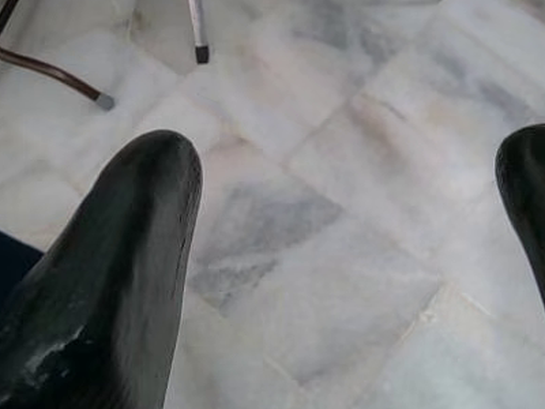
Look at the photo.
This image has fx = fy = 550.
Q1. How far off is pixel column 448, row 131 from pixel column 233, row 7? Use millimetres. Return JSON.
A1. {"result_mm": 471}

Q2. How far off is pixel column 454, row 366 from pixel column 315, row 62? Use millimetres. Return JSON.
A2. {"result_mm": 535}

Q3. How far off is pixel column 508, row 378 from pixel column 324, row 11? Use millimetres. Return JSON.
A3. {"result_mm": 678}

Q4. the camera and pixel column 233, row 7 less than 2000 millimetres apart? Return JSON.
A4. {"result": true}

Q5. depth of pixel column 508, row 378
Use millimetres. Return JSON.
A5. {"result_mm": 701}

